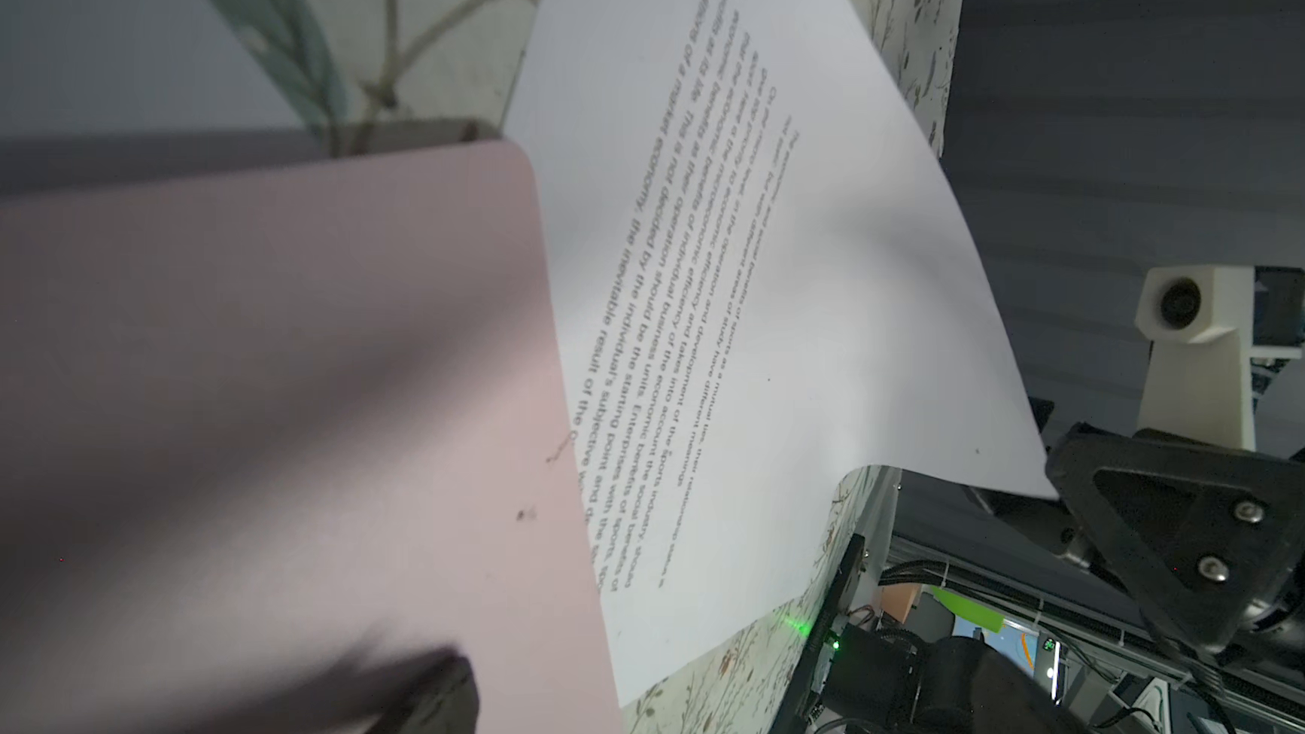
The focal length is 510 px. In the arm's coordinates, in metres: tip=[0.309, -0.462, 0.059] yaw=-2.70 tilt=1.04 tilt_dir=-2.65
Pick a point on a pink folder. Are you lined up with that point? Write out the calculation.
Pink folder: pixel (273, 411)
Going straight down, the gripper lands at: (551, 595)
Gap right in the picture ≈ -0.035 m
Gap up in the picture ≈ 0.057 m
Picture right, in the arm's axes = (cos(yaw), sin(yaw)) = (cos(-2.70), sin(-2.70)) = (-0.904, -0.427)
Picture up, in the arm's axes = (-sin(yaw), cos(yaw)) = (0.427, -0.904)
Move = gap right · picture right + gap up · picture up = -0.035 · (-0.904, -0.427) + 0.057 · (0.427, -0.904) = (0.056, -0.037) m
Target = tip + move = (0.309, -0.462) + (0.056, -0.037) = (0.365, -0.499) m
Distance to move = √(0.056² + (-0.037)²) = 0.067 m
Lined up (within 0.02 m)? 0.067 ≥ 0.02, so no
